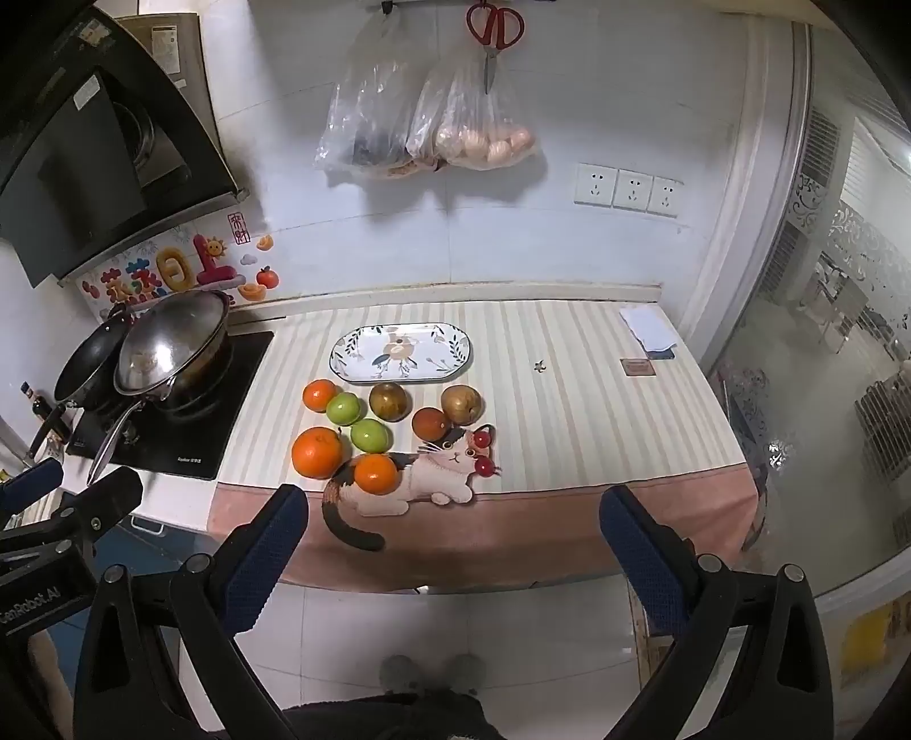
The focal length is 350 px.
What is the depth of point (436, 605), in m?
1.038
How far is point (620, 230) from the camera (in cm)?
68.0
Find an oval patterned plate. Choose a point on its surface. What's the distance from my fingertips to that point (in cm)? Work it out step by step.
Where the fingertips would meet: at (455, 484), depth ≈ 12.9 cm
Oval patterned plate: at (406, 353), depth ≈ 70.2 cm
Forward = object depth - fingertip depth = 70.2 - 12.9 = 57.3 cm
Right of the fingertips ≈ -9.5 cm
Down from the fingertips ≈ -10.6 cm
Distance = √(forward² + right² + down²) = √(57.3² + (-9.5)² + (-10.6)²) = 59.0 cm
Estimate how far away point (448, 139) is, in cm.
46.3
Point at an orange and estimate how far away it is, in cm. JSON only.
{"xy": [317, 456], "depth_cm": 49.3}
